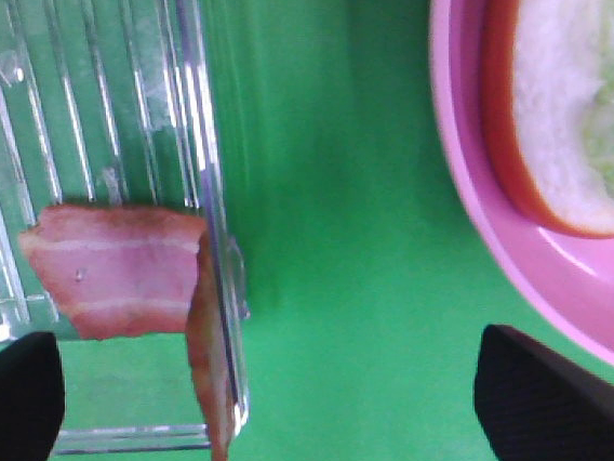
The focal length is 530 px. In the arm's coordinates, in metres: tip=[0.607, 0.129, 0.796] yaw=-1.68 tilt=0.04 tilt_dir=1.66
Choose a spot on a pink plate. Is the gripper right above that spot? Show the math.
Pink plate: at (564, 274)
Where the gripper would land: (271, 253)
Error right in the image ~ 0.087 m
Error up in the image ~ 0.005 m (measured parallel to the ground, though from here the point appears below the landing spot)
Image right, in the arm's axes = (cos(yaw), sin(yaw)) = (cos(-1.68), sin(-1.68)) = (-0.109, -0.994)
Image up, in the arm's axes = (-sin(yaw), cos(yaw)) = (0.994, -0.109)
Move = error right * image right + error up * image up = 0.087 * (-0.109, -0.994) + 0.005 * (0.994, -0.109) = (-0.005, -0.087) m
Target = tip + move = (0.607, 0.129) + (-0.005, -0.087) = (0.602, 0.042) m
Distance to move = sqrt((-0.005)**2 + (-0.087)**2) = 0.087 m
Lined up (within 0.02 m)? 0.087 >= 0.02, so no
